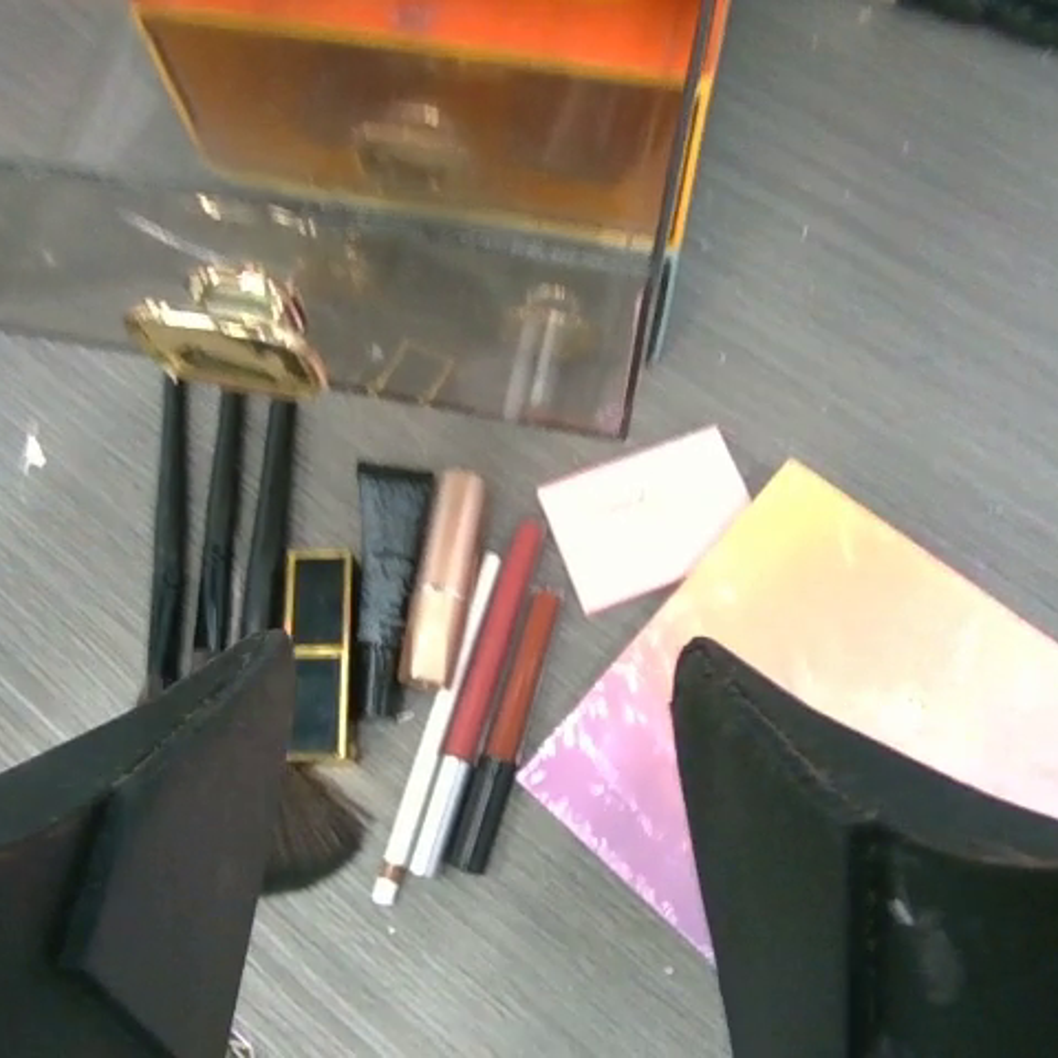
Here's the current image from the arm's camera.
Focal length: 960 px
If the small pink card at column 646, row 514 slid into the shiny pink palette, which way would the shiny pink palette get knocked from the camera's view, right or left?
right
Would the horizontal pixel coordinate of the centre be smaller than that of the shiny pink palette?
yes
After turning the image a quarter turn clockwise, would the small pink card at column 646, row 514 sit above or below the rose tube?
below
To reach the black-and-gold lipstick from the image centre, should the gripper move away from or towards the image's right edge?
away from
Which half of the picture (right or left) would you mask so that the black-and-gold lipstick stays visible?
right
